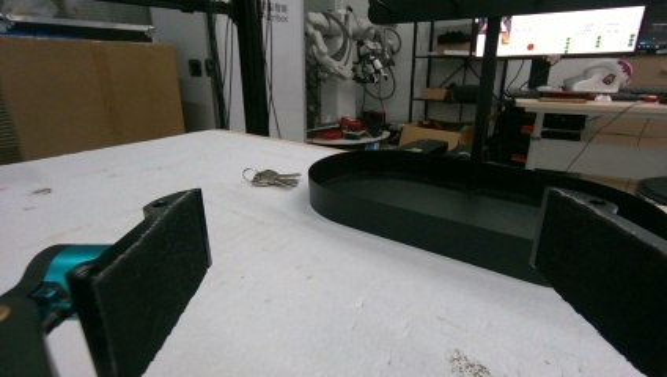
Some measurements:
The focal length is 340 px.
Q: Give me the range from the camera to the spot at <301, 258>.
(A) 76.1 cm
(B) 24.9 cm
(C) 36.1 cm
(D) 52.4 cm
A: (B)
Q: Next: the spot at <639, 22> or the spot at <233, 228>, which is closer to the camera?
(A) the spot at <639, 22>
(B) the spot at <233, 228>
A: (B)
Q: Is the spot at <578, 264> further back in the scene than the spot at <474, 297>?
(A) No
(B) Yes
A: (A)
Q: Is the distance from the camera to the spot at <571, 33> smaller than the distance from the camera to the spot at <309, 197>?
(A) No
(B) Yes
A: (A)
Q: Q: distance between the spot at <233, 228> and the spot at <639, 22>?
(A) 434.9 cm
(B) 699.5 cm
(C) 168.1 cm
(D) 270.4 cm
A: (C)
